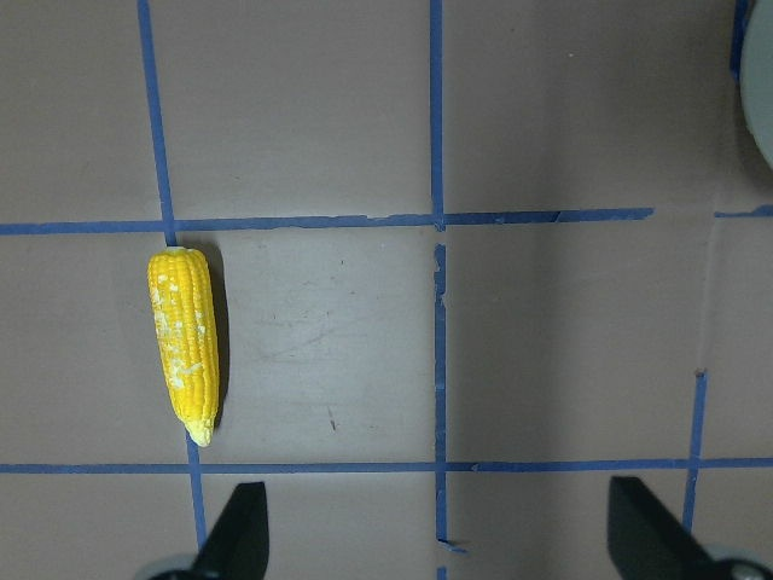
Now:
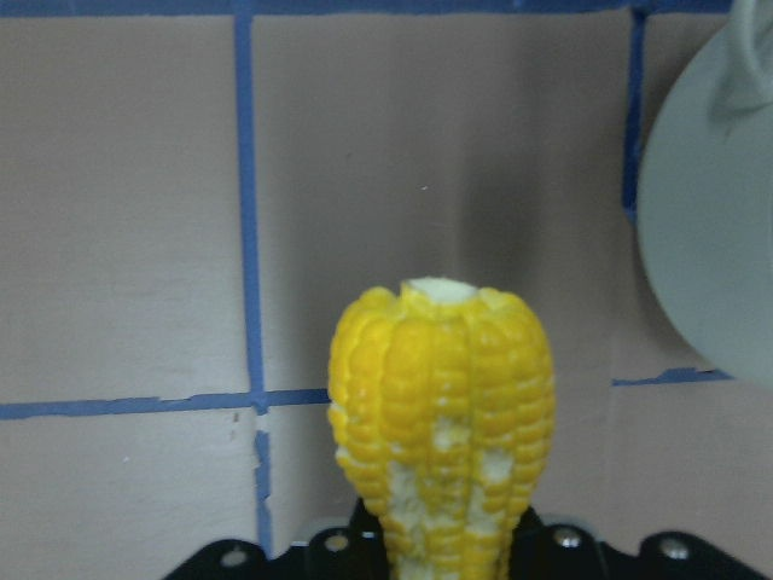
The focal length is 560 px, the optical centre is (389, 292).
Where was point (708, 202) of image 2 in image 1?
out of view
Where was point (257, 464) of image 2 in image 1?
[436, 269]
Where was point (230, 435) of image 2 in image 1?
[417, 246]
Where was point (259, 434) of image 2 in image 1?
[438, 246]
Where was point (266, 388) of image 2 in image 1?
[444, 211]
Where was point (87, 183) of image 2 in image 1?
[324, 53]
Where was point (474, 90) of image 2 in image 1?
out of view
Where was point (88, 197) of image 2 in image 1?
[325, 64]
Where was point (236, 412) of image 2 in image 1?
[421, 229]
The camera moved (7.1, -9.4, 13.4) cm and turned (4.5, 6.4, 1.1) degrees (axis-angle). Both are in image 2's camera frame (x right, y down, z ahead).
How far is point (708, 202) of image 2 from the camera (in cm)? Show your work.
Match in image 1: out of view, so can't triangulate
Depth ≈ 33.4 cm
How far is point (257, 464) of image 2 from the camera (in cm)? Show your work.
Match in image 1: (436, 269)
Lens distortion: small
Corrected for the turn = (436, 269) rotated by (-4.5, -6.4, -1.1) degrees = (373, 313)
Disparity in y = 313 - 464 = -151 px
Pixels from centre = 313 - 292 = 21 px
Depth = (focal length · move down - pixels from centre · move ahead) / disparity = (560 · (-9.4) - 21 · 13.4) / (-151) = (-5264 - 281.4) / (-151) = -5545.4 / (-151) = 36.7 cm
